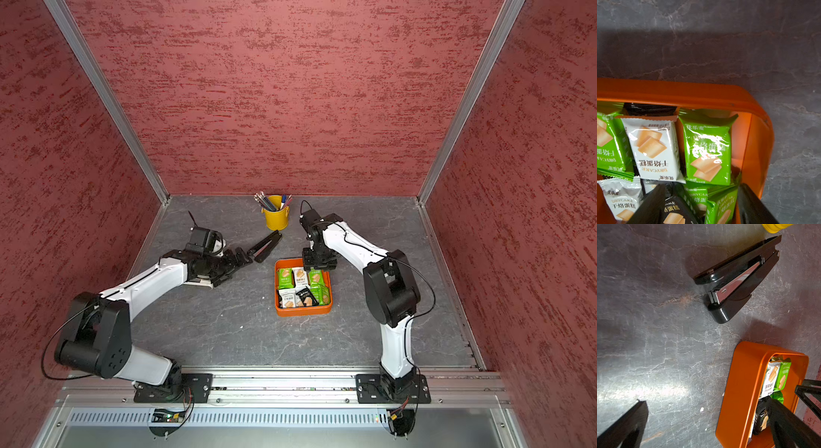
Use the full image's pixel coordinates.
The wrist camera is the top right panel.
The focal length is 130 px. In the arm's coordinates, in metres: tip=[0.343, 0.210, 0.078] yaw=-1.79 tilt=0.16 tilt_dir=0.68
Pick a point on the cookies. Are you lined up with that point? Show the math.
Cookies: at (654, 144)
Going straight down, the gripper lands at: (705, 160)
Offset right in the picture ≈ -0.048 m
Offset up in the picture ≈ 0.014 m
Picture right, in the arm's axes = (cos(yaw), sin(yaw)) = (cos(-1.79), sin(-1.79)) = (-0.217, -0.976)
Picture up, in the arm's axes = (-sin(yaw), cos(yaw)) = (0.976, -0.217)
Move = offset right · picture right + offset up · picture up = -0.048 · (-0.217, -0.976) + 0.014 · (0.976, -0.217) = (0.024, 0.044) m
New position = tip + move = (0.343, 0.210) + (0.024, 0.044) = (0.367, 0.254) m
Length of the move = √(0.024² + 0.044²) = 0.050 m
Lined up (within 0.02 m)? 0.050 ≥ 0.02, so no
